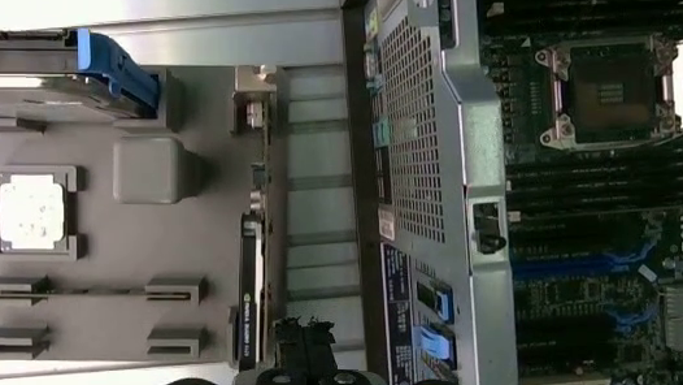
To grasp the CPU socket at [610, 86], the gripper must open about 8.1 centimetres.
